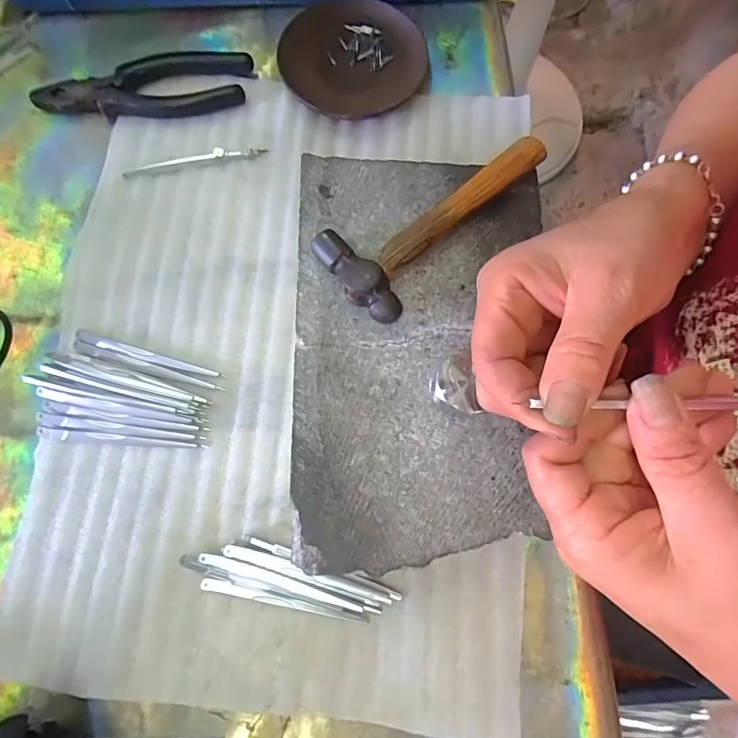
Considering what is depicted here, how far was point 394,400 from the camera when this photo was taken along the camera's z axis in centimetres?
26.4

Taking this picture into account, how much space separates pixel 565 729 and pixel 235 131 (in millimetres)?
463

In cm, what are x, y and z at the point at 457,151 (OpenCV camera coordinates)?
(7.1, -17.3, 37.4)

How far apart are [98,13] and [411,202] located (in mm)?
331

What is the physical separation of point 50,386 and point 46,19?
1.044 feet

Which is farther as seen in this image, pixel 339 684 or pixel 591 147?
pixel 591 147

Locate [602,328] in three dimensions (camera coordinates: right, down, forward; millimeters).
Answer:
(85, -15, 172)

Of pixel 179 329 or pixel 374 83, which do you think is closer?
pixel 179 329

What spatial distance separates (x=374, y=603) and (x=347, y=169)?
27.1cm

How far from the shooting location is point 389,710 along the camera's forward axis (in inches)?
10.74

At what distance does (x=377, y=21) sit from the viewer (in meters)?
0.390

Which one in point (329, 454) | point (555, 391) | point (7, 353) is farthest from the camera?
point (7, 353)

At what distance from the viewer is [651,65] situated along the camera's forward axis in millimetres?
1054

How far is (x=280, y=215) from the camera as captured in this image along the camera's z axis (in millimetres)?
353

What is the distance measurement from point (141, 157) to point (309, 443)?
0.269m

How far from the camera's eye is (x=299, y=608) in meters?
0.286

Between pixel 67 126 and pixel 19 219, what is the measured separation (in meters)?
0.084

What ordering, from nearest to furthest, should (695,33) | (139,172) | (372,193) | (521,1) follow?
1. (372,193)
2. (139,172)
3. (521,1)
4. (695,33)

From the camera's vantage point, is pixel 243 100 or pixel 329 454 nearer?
pixel 329 454

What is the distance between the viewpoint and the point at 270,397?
0.318 meters

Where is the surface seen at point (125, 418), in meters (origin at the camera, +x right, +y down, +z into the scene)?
(-0.160, 0.032, 0.309)

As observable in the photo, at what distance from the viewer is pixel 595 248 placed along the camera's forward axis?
0.185 meters

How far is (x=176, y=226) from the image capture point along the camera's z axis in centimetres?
34.9
